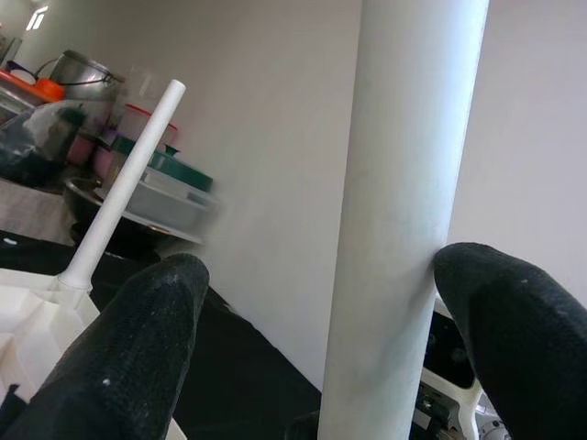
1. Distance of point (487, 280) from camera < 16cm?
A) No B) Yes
B
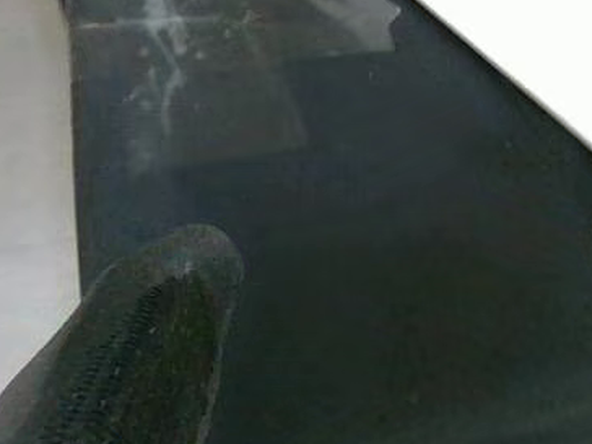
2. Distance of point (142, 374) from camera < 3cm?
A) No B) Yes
A
